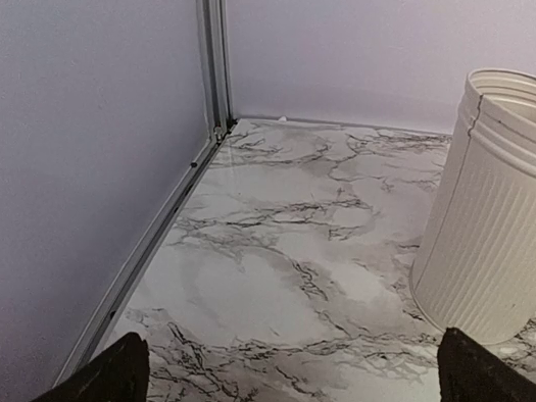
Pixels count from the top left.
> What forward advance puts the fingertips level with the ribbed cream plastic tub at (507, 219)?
To be level with the ribbed cream plastic tub at (507, 219), the gripper must still advance 0.060 m.
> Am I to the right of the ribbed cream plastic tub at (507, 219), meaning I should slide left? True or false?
False
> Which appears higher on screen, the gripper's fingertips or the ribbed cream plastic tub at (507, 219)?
The ribbed cream plastic tub at (507, 219) is higher in the 2D image.
